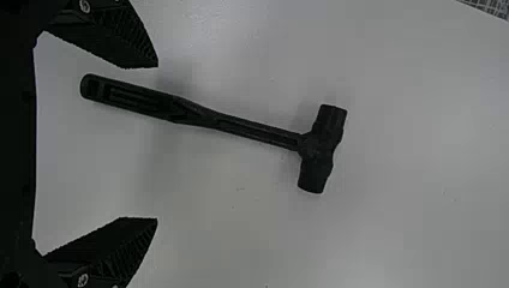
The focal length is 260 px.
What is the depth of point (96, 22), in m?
0.114
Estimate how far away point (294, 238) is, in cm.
23.5
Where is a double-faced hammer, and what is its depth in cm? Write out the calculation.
Location: (258, 131)
Endpoints: (88, 74), (333, 152)
Size in the image = √((333 - 88)² + (152 - 74)²) = 257 px
Real size ≈ 19.9 cm
Distance = focal length · real size / size in the image = 260 · 19.9 / 257 = 20.1 cm
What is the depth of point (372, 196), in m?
0.231
